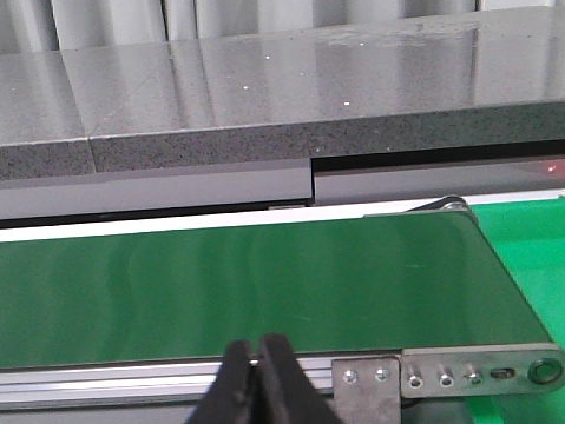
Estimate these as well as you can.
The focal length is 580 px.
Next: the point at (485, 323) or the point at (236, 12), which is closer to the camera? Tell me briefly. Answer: It's the point at (485, 323).
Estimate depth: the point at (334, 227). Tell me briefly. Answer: I'd say 42.1 centimetres.
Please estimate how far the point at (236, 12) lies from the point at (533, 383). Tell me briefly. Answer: Approximately 101.6 centimetres.
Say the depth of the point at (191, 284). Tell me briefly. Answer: It's roughly 36.8 centimetres from the lens.
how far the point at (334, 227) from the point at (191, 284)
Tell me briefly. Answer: About 11.5 centimetres apart.
